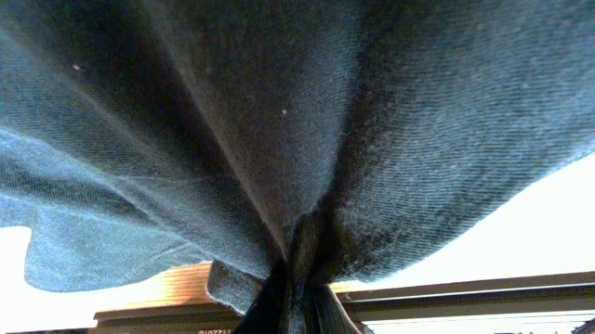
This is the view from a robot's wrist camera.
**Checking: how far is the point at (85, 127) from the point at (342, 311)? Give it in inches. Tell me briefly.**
Roughly 3.3 inches in a straight line.

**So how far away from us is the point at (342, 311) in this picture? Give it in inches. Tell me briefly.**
The camera is 2.5 inches from the point at (342, 311).

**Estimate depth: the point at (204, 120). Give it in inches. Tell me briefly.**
About 3.4 inches.

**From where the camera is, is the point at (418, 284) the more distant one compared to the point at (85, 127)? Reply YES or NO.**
YES

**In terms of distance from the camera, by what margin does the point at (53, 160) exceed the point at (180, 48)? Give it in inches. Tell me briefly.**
The gap is 1.1 inches.

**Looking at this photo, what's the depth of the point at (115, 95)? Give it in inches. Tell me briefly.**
Approximately 3.0 inches.

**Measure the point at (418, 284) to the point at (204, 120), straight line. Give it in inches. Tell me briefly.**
approx 6.6 inches

